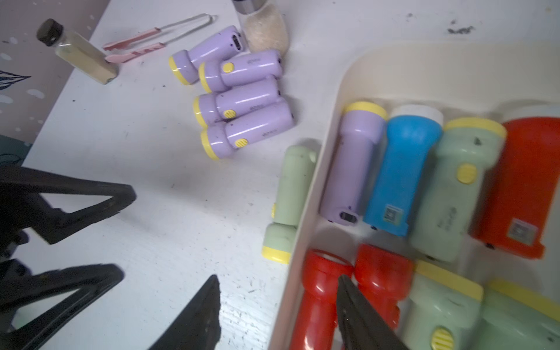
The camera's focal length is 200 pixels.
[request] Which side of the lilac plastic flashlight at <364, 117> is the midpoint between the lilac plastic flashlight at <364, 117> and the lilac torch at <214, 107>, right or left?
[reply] Left.
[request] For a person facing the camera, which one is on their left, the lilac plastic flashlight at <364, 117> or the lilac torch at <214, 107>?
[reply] The lilac plastic flashlight.
